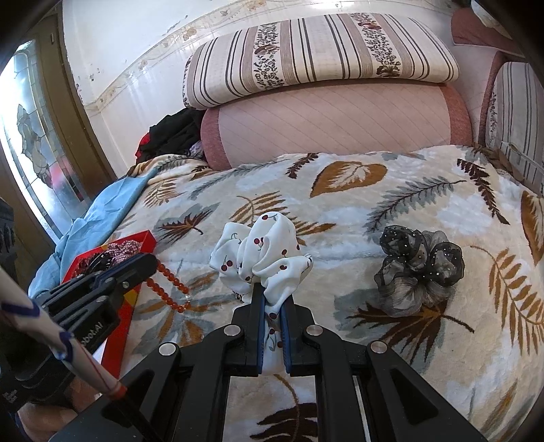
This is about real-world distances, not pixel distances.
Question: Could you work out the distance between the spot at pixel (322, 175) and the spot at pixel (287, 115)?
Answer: 21.0 cm

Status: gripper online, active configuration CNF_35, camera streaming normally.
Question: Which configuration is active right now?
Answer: Configuration CNF_35

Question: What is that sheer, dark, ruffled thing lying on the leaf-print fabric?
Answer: It looks like a black organza scrunchie.

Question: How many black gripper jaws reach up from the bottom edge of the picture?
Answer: There are two black gripper jaws.

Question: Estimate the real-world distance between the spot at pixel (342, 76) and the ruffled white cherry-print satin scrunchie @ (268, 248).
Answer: 44.7 cm

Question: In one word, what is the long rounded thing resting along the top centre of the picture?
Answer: Bolster

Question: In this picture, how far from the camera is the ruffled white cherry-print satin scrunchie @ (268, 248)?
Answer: 10.9 cm

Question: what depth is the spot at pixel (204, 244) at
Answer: 30.0 cm

